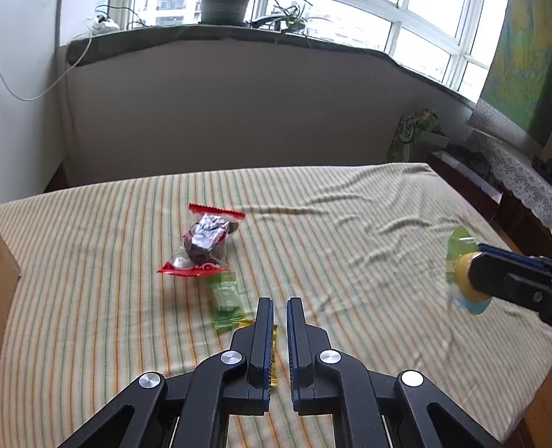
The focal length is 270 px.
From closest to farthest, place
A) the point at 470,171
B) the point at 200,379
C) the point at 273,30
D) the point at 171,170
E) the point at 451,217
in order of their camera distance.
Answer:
the point at 200,379, the point at 451,217, the point at 273,30, the point at 171,170, the point at 470,171

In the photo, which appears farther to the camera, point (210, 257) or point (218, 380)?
point (210, 257)

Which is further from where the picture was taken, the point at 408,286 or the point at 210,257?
the point at 408,286

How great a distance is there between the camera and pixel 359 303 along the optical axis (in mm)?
205

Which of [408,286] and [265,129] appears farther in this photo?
[265,129]

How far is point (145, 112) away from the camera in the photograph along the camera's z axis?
57.4cm

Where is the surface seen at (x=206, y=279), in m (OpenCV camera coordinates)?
(-0.055, 0.043, 0.200)

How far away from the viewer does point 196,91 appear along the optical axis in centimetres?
58.4

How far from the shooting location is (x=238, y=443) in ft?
0.364

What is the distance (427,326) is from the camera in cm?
19.1

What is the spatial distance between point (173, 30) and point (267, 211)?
53.6 cm

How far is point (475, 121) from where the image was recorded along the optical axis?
886 mm

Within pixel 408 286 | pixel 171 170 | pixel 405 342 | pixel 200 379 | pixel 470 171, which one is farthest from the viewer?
pixel 470 171

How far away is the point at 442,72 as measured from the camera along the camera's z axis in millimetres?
1529

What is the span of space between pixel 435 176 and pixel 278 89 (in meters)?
0.452

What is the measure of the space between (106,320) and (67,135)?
2.152 ft

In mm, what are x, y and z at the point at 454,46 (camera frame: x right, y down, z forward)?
(1356, -1402, 1344)

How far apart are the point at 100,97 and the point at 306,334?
70.9 centimetres

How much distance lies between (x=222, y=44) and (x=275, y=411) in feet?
2.260

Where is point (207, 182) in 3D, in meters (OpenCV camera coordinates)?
(-0.079, -0.049, 0.297)

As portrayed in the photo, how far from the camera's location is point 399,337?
18.1 centimetres

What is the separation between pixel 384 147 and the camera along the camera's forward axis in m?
0.906

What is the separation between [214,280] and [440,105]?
1.072 m
